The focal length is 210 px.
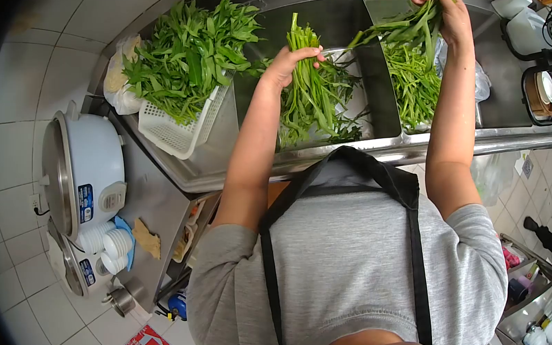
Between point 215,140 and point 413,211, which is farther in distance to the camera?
point 215,140

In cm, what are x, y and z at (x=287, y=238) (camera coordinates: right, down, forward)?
(1.1, 6.9, 21.7)

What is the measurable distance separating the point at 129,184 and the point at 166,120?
30.4cm

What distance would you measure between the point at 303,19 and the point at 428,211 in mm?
929

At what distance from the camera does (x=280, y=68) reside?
354mm

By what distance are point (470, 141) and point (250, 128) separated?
0.388 meters

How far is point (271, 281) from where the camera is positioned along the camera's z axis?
0.182 metres

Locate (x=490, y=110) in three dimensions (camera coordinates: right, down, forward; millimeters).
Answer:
(893, -282, 515)

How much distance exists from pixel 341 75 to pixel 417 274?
83.6 cm

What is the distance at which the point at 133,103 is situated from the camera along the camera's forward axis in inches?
21.54

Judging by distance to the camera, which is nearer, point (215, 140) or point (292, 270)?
point (292, 270)

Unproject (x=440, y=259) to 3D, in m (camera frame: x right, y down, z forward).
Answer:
(0.165, 0.089, 0.154)

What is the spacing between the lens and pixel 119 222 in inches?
28.40

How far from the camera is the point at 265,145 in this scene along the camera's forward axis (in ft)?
1.225

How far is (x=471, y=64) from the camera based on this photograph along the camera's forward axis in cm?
18.8

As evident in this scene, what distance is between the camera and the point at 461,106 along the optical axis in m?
0.222

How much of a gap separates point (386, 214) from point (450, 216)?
106mm

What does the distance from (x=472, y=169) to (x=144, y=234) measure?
155.0cm

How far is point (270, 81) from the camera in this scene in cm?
36.8

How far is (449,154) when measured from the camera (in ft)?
0.826
